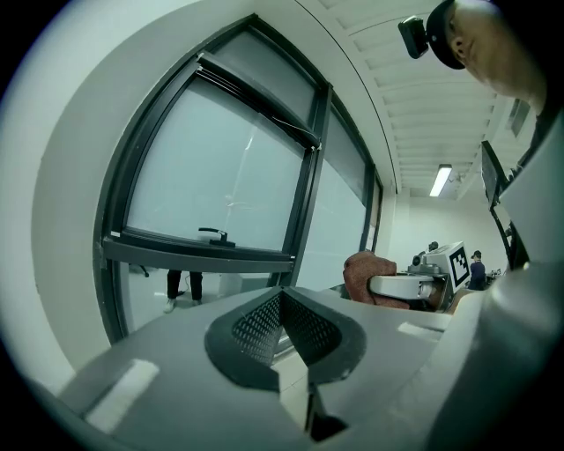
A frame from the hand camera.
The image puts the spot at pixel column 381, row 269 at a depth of 6.8 inches.
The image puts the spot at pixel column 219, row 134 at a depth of 19.6 inches.
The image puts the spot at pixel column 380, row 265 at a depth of 7.0 inches.
